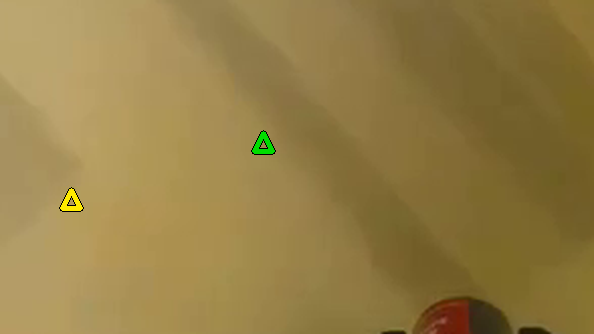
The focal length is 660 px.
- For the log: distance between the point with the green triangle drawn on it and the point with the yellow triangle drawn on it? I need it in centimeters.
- 4.0 centimeters
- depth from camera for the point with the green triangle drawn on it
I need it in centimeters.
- 12.9 centimeters
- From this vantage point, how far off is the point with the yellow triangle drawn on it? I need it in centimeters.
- 13.7 centimeters
